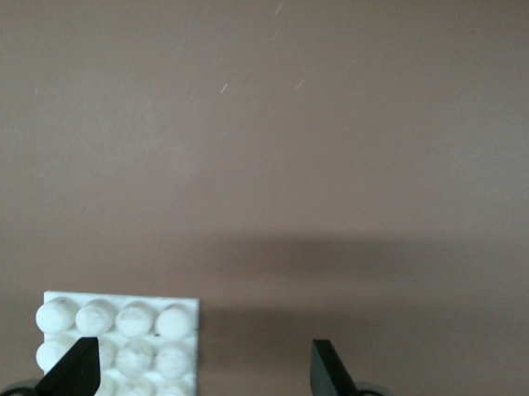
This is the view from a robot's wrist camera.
Pointing the TCP at the block means moving it in the image down.
The lateral offset of the block from the gripper fingertips is 6 centimeters to the left.
